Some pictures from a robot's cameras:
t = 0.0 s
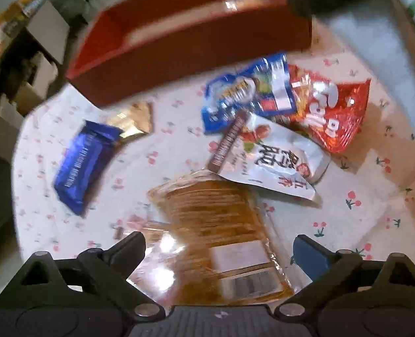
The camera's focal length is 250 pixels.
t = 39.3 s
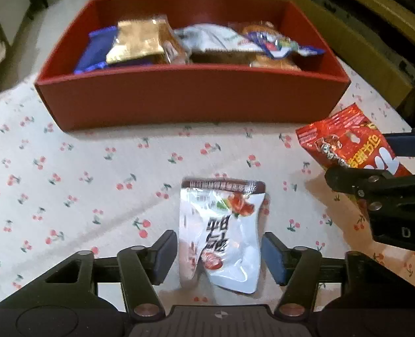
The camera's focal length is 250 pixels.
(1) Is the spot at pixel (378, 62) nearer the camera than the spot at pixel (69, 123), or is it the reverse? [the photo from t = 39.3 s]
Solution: spot at pixel (69, 123)
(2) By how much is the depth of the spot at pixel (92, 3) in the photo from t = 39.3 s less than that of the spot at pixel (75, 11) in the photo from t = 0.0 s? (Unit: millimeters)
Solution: 937
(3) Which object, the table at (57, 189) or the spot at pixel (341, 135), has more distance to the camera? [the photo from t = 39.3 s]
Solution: table at (57, 189)
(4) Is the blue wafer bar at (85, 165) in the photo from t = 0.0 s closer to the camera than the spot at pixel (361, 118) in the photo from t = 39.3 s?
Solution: no
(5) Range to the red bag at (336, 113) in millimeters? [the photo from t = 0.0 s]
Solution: 178
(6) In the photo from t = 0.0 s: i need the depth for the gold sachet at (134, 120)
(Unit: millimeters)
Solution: 260
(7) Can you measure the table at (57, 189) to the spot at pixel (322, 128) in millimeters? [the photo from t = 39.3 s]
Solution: 226
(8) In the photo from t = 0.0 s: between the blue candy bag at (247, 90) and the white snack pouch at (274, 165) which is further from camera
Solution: blue candy bag
